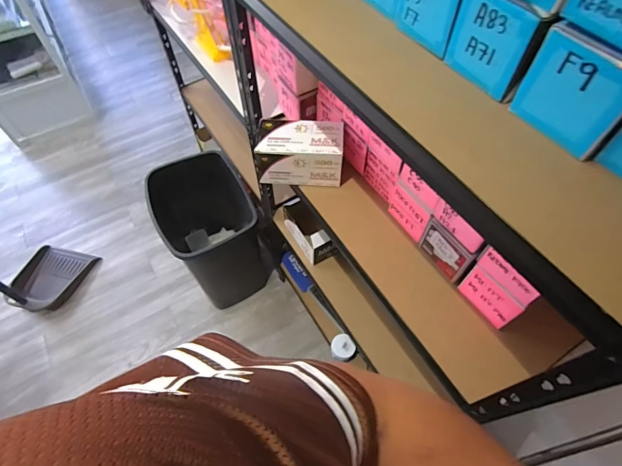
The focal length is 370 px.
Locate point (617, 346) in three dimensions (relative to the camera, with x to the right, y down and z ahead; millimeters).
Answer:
(241, 90, 297)

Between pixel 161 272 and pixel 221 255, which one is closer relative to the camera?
pixel 221 255

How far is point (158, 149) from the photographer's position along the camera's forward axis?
198.6 cm

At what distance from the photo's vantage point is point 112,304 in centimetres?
154.1

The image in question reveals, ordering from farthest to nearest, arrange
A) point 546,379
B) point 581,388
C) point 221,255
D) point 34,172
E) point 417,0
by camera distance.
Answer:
point 34,172, point 221,255, point 417,0, point 546,379, point 581,388

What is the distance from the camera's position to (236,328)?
4.981ft

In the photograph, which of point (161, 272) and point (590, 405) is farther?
point (161, 272)

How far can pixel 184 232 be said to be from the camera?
1539 millimetres

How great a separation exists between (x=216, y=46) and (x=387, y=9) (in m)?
0.675

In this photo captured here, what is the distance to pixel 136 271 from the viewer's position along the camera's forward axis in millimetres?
1614

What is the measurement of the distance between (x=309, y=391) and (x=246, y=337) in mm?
1347

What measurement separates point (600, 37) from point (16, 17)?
2.224 meters

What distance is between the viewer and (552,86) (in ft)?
1.198

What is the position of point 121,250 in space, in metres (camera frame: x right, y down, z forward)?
(-0.855, 0.078, 1.673)

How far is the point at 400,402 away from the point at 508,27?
1.218 feet

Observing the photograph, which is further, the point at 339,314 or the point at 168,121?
the point at 168,121

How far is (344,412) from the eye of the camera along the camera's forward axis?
0.248 m

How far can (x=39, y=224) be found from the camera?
5.703 ft

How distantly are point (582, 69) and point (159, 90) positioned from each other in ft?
7.643

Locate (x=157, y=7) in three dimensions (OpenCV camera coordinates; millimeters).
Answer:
(-503, -737, 1218)

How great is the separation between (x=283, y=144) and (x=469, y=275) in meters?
0.422

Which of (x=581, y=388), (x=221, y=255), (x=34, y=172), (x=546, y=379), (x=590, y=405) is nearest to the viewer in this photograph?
(x=581, y=388)

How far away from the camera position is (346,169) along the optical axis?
32.27 inches
